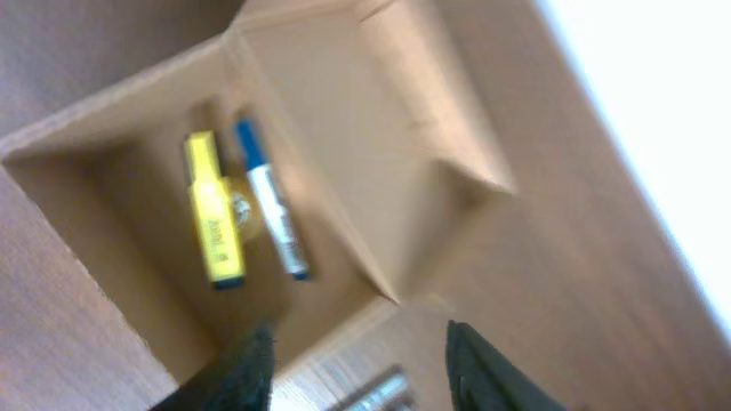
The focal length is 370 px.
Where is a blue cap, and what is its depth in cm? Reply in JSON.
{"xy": [244, 127], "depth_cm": 31.2}
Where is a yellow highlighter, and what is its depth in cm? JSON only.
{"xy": [217, 232], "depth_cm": 28.0}
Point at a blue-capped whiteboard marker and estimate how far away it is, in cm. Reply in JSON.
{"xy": [275, 212], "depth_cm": 32.3}
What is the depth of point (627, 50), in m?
0.351
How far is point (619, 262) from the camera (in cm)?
44.3
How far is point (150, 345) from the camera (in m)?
0.211
